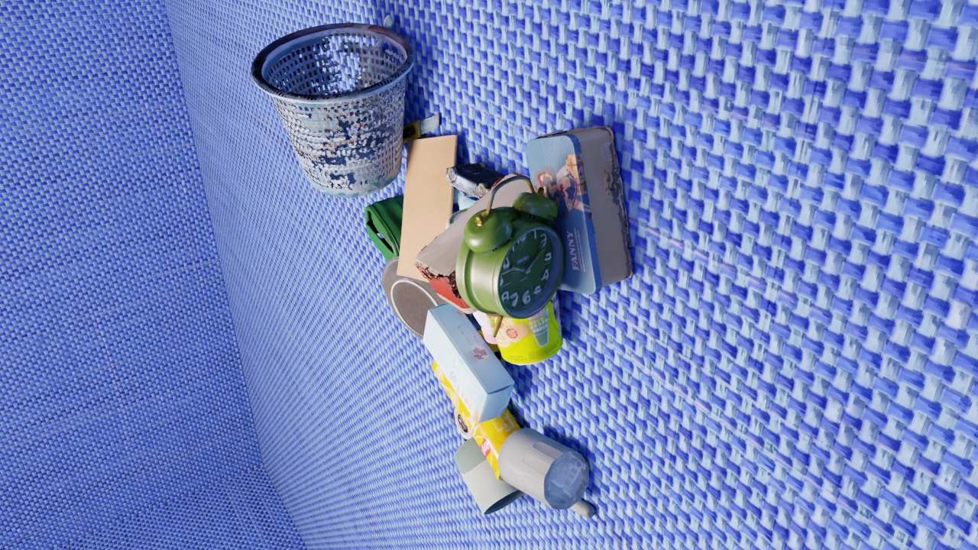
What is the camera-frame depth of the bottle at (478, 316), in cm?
95.0
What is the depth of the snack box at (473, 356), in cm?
102.9
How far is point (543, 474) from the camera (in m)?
0.916
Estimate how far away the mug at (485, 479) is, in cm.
111.4
